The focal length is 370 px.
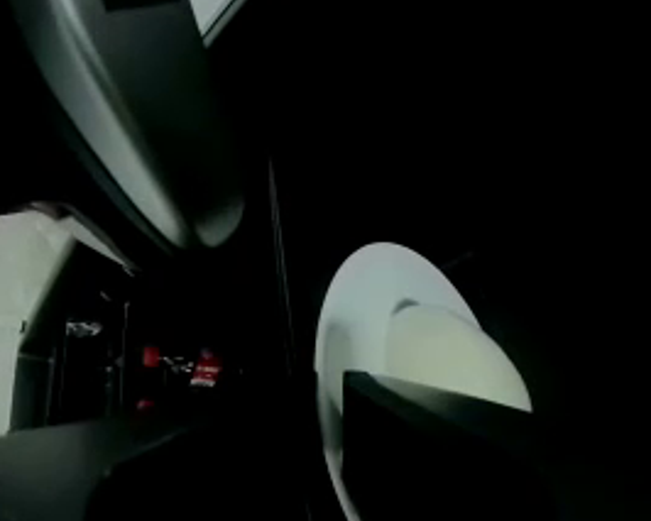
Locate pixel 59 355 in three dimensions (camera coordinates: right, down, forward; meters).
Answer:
(-0.349, 0.137, 0.436)

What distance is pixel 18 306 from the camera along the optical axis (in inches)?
21.55

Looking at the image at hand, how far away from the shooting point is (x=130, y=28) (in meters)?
0.06

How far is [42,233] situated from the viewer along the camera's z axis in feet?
1.97

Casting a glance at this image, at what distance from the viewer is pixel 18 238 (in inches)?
22.60

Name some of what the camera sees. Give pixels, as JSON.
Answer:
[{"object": "plate", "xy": [368, 321]}]

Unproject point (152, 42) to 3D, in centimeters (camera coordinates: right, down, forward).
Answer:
(-3.4, -4.1, 6.0)

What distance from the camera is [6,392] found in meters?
0.49

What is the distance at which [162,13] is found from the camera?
0.06 meters

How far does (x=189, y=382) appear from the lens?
1.439 feet

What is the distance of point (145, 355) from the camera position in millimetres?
426
